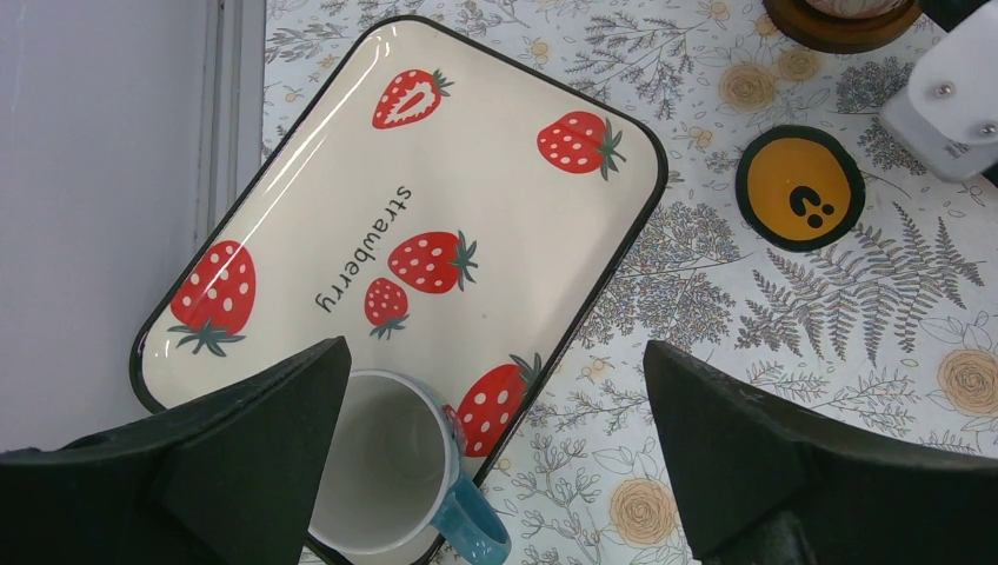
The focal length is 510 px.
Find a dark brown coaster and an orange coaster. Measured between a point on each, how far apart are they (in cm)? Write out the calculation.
Dark brown coaster: at (830, 34), depth: about 35.6 cm
Orange coaster: at (798, 179), depth: about 34.4 cm
Gap across the image: about 11.0 cm
Depth gap = 35.6 - 34.4 = 1.2 cm
Distance = sqrt(gap across the image^2 + depth gap^2) = sqrt(11.0^2 + 1.2^2) = 11.1 cm
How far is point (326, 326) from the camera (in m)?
0.362
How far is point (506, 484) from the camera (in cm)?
32.4
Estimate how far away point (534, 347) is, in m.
0.338
